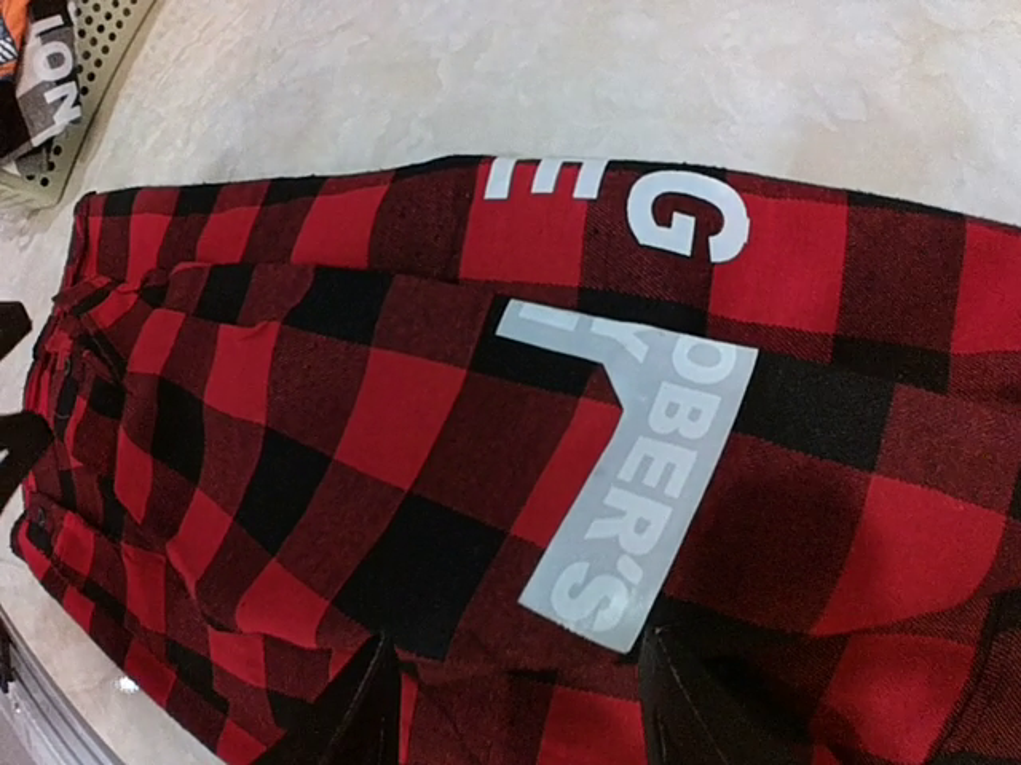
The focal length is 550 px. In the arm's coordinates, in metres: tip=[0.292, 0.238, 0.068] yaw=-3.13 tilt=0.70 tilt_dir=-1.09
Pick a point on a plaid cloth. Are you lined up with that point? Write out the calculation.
Plaid cloth: at (307, 458)
Going straight down, the gripper lands at: (553, 630)
Gap right in the picture ≈ -0.089 m
Gap up in the picture ≈ 0.042 m
Picture right, in the arm's axes = (cos(yaw), sin(yaw)) = (cos(-3.13), sin(-3.13)) = (-1.000, -0.012)
Picture up, in the arm's axes = (-sin(yaw), cos(yaw)) = (0.012, -1.000)
Move = gap right × picture right + gap up × picture up = -0.089 × (-1.000, -0.012) + 0.042 × (0.012, -1.000) = (0.090, -0.041) m
Target = tip + move = (0.292, 0.238) + (0.090, -0.041) = (0.382, 0.197) m
Length of the move = √(0.090² + (-0.041)²) = 0.099 m
Lined up (within 0.02 m)? 0.099 ≥ 0.02, so no
